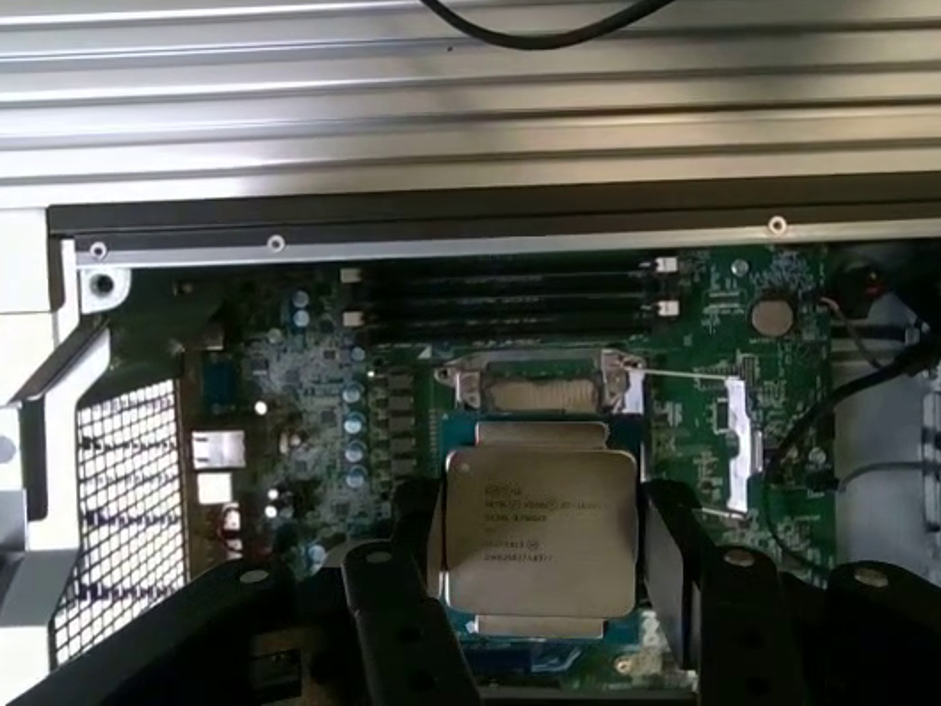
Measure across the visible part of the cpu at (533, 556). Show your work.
True size ≈ 4.2 cm
Endpoints: (533, 424), (533, 637)
Size in the image = 637 - 424 = 213 px
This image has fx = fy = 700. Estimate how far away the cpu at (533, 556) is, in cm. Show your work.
Depth = focal length × true size / size in the image = 700 × 4.2 / 213 = 13.8 cm
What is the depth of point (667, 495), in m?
0.135
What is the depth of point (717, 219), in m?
0.192
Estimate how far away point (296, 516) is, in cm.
34.8
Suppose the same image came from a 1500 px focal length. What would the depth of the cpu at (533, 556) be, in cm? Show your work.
Depth = focal length × true size / size in the image = 1500 × 4.2 / 213 = 29.6 cm
